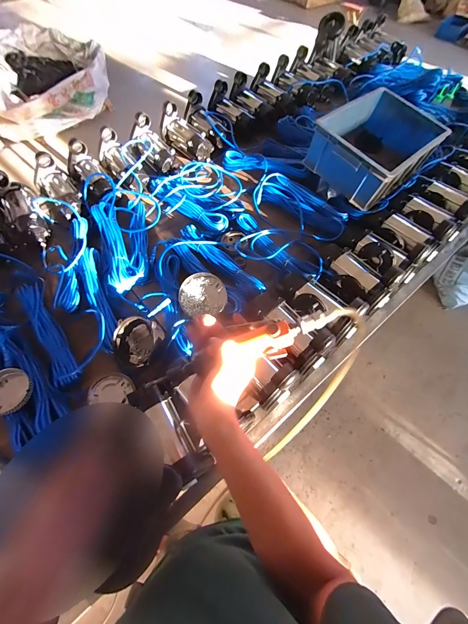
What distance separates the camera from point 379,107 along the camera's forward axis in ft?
3.499

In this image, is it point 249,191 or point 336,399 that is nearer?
point 249,191

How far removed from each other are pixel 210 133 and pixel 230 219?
0.488m

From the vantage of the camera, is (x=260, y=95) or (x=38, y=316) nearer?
(x=38, y=316)

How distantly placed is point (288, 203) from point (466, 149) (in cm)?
78.1

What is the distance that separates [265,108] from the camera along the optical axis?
4.151 feet

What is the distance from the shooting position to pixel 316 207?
3.323 ft

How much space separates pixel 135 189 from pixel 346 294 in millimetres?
866

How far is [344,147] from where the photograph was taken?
33.53 inches

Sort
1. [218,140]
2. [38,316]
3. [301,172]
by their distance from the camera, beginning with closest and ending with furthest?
[38,316] → [301,172] → [218,140]

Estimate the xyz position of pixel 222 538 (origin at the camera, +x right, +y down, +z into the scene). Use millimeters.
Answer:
(-18, 361, 442)

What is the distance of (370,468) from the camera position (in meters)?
1.423

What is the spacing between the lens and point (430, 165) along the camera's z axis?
1045 mm

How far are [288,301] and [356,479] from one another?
1.172 metres

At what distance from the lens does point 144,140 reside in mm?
1148

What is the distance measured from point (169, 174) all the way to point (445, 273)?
1.751 metres

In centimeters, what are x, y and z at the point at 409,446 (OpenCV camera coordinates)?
(92.5, 70.6, 145.8)

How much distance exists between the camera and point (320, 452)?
1448 millimetres

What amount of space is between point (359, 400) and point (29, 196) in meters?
1.784

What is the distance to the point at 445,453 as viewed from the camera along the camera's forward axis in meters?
1.412

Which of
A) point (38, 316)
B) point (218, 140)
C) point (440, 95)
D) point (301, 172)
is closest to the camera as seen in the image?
point (38, 316)

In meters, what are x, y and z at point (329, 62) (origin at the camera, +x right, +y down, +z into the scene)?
(0.530, -1.387, 1.543)

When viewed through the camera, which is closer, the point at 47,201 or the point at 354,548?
the point at 47,201
